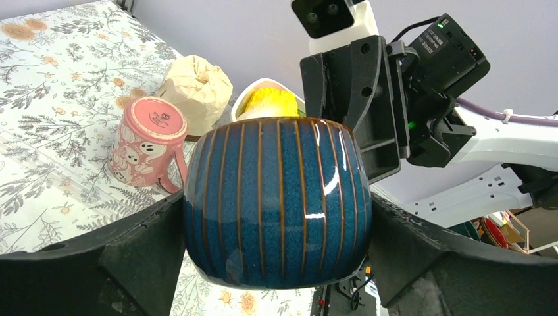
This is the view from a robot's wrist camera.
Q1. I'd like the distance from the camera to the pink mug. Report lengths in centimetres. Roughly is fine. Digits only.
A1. 36

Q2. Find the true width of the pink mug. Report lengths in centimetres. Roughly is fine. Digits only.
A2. 9

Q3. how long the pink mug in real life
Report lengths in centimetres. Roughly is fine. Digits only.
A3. 14

